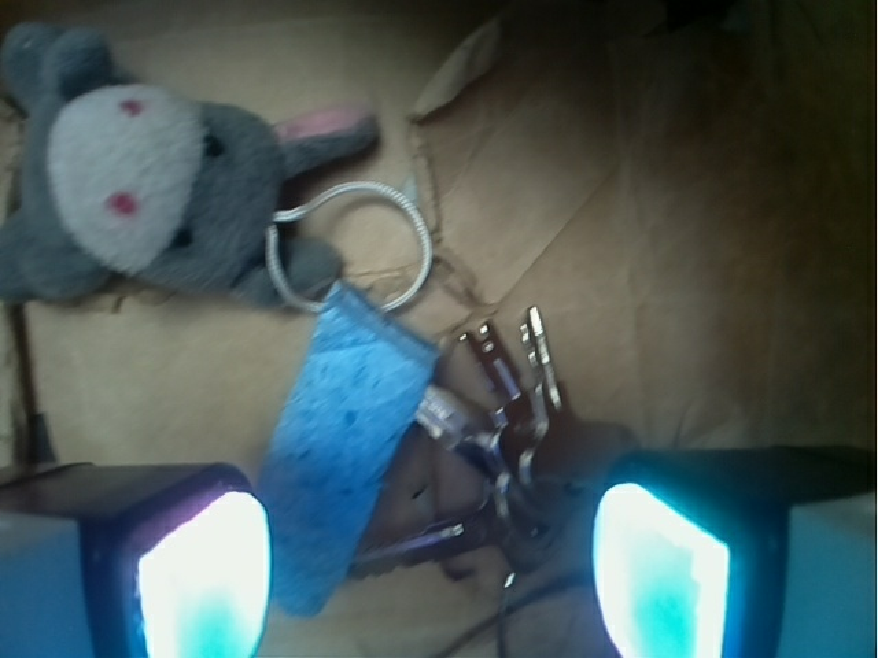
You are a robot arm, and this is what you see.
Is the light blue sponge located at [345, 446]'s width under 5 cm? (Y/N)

Y

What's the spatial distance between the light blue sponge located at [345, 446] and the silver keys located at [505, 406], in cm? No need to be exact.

They're about 4 cm apart.

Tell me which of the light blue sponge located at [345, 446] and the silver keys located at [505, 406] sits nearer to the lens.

The closer one is the light blue sponge.

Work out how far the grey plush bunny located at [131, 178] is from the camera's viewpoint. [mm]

Somewhere near 71 mm.

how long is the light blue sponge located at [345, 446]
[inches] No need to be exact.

3 in or so.

